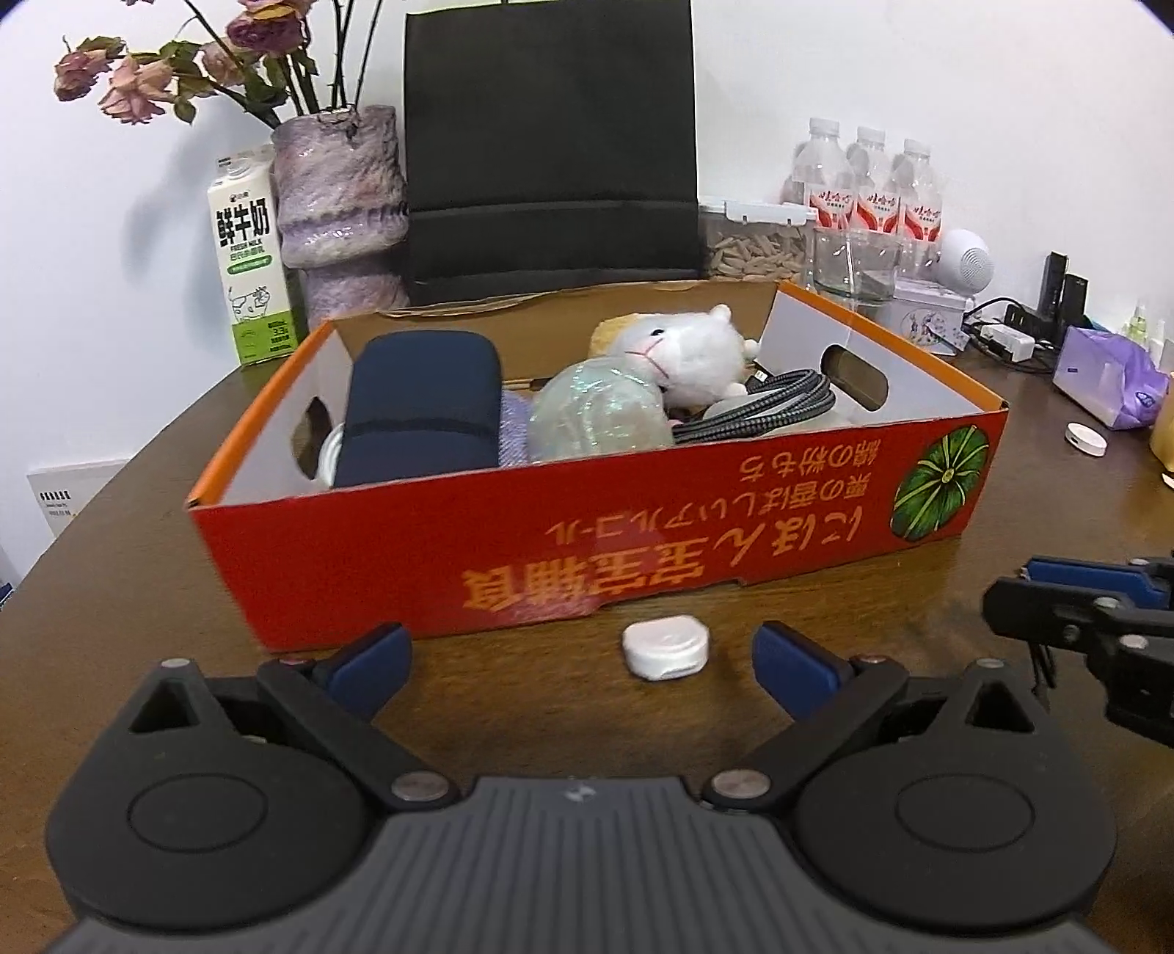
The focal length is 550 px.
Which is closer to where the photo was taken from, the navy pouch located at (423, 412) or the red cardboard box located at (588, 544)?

The red cardboard box is the nearer one.

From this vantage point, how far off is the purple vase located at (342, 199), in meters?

Roughly 0.398 meters.

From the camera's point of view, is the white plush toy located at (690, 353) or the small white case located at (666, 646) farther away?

the white plush toy

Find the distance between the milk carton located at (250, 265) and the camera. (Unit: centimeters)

Estimated at 44.8 centimeters.

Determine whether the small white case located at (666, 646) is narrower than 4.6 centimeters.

Yes.

